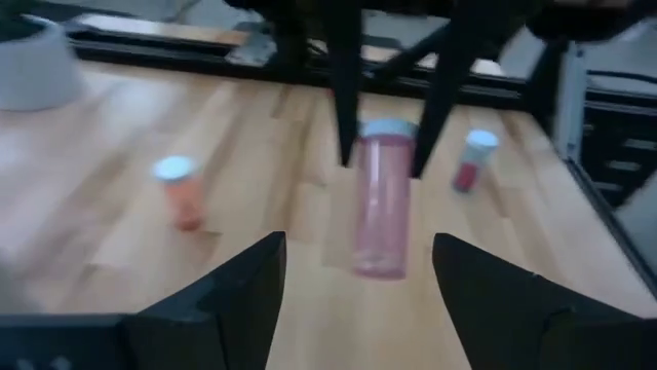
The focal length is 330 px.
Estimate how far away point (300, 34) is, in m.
0.45
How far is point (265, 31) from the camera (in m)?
0.52
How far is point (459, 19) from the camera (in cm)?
11.7
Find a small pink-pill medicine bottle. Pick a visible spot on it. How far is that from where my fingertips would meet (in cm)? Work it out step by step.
Where the fingertips would meet: at (362, 246), depth ≈ 11.0 cm
Small pink-pill medicine bottle: at (386, 143), depth ≈ 12.8 cm
Ahead = object depth − fingertip depth = 12.8 − 11.0 = 1.8 cm
Right of the fingertips ≈ 1.1 cm
Down from the fingertips ≈ -3.6 cm
Distance = √(ahead² + right² + down²) = √(1.8² + 1.1² + (-3.6)²) = 4.2 cm
